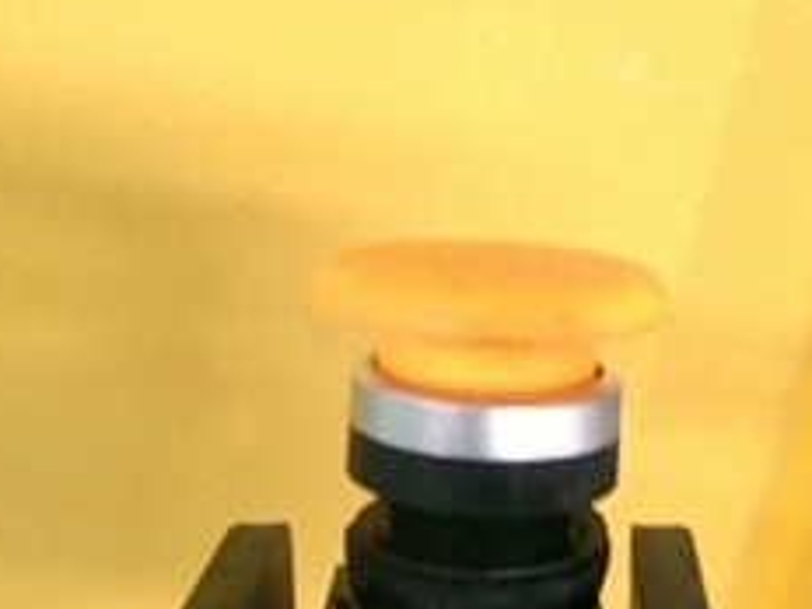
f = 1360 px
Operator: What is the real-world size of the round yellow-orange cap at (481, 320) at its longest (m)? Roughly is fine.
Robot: 0.03 m
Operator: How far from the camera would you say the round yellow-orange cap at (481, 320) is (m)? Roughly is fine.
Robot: 0.14 m
